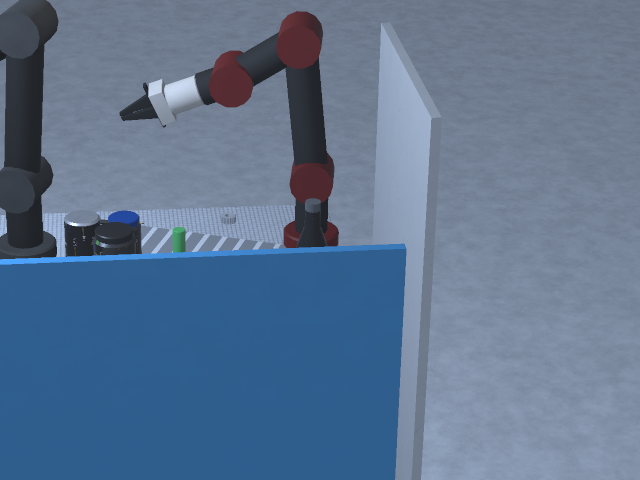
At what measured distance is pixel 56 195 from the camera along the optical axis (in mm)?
5490

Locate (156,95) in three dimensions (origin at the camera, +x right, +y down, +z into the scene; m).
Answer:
(-0.335, -0.296, 3.367)

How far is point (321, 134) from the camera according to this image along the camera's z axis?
3.401 metres

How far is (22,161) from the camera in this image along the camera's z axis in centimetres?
331.7

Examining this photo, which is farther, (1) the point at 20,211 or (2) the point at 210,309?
(1) the point at 20,211

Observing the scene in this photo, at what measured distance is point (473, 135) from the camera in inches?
238.39

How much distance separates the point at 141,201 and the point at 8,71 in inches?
87.71

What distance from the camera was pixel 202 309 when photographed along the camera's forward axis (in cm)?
279.2

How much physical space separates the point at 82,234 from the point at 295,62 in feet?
1.826

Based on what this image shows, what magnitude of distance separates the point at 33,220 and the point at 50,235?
0.086 meters

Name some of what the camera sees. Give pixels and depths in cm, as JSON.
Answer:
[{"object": "cylinder", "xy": [179, 239], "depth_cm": 345.3}]

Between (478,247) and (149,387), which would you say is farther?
(478,247)

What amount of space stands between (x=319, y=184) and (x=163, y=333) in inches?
28.51

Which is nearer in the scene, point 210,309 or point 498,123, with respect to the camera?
point 210,309

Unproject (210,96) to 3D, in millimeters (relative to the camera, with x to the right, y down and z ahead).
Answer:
(-224, -294, 3366)

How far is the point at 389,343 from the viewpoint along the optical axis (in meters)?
2.870

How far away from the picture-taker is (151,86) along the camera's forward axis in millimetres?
3394

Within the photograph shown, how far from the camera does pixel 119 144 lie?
5.903 metres
